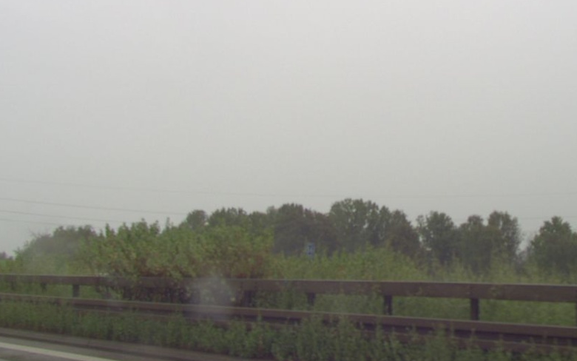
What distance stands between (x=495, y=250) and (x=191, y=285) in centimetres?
527

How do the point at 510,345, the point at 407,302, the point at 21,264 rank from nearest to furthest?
the point at 510,345, the point at 407,302, the point at 21,264

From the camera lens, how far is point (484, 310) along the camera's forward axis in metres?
8.43

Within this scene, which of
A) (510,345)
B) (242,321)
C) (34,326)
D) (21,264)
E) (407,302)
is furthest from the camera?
(21,264)

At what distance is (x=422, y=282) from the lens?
8.67m

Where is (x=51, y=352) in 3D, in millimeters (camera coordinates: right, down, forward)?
(-3690, 2627, 11725)

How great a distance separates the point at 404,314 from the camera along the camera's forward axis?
9.14 metres

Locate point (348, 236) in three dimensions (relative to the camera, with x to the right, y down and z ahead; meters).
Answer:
(1.00, 0.91, 12.16)

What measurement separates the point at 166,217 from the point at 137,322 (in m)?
1.76

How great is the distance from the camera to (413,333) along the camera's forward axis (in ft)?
27.3

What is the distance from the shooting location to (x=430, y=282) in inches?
339

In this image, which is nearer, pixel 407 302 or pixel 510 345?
pixel 510 345

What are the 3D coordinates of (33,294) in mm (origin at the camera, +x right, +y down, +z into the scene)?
(-5200, 2295, 15534)

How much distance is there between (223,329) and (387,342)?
3040 millimetres

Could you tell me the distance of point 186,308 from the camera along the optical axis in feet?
38.0

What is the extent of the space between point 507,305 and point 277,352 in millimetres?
3165

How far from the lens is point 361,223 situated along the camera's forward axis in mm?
11848

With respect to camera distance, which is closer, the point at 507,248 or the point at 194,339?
the point at 507,248

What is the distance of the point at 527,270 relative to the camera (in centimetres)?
981

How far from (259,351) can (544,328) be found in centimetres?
418

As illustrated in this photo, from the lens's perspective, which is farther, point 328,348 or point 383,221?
point 383,221

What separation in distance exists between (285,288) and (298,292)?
19 centimetres

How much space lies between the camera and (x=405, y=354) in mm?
8488
